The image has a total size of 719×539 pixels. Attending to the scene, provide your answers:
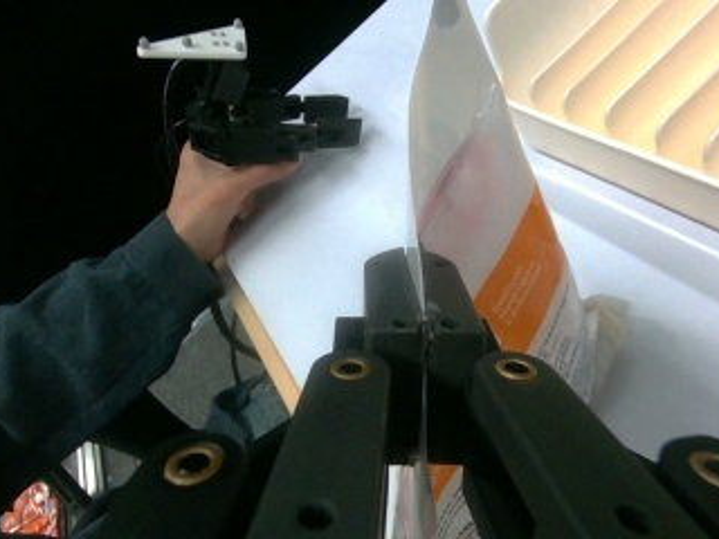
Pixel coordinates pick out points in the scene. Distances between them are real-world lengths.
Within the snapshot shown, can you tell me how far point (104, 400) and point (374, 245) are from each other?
264 mm

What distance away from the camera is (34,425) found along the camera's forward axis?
389mm

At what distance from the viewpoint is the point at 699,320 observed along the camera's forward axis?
23.1 centimetres

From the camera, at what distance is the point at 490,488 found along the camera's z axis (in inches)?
2.75

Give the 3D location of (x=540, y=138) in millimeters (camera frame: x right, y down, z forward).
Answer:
(113, -82, 304)

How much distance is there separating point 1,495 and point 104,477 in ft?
4.169

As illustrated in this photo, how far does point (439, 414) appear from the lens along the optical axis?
8.2 centimetres

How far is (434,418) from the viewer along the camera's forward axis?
0.082m

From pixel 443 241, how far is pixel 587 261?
0.611 ft

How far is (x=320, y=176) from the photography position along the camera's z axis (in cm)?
43.7

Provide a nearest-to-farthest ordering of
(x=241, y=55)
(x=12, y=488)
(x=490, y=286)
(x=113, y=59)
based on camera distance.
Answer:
(x=490, y=286), (x=241, y=55), (x=12, y=488), (x=113, y=59)

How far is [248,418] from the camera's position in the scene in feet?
1.446

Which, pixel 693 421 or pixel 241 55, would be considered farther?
pixel 241 55

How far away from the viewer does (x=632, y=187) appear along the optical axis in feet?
0.892

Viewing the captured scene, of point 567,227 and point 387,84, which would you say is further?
point 387,84

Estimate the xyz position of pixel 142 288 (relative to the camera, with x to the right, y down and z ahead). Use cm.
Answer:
(-17.8, 1.5, 39.9)

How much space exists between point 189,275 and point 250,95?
16.3 cm

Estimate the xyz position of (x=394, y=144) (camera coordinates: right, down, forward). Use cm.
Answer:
(2.9, -10.4, 40.9)

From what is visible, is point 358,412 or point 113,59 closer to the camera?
point 358,412

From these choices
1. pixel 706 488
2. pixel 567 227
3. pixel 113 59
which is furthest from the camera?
pixel 113 59

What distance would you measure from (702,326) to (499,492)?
0.215 m

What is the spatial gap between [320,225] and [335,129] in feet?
0.268

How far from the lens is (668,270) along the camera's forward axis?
0.819ft
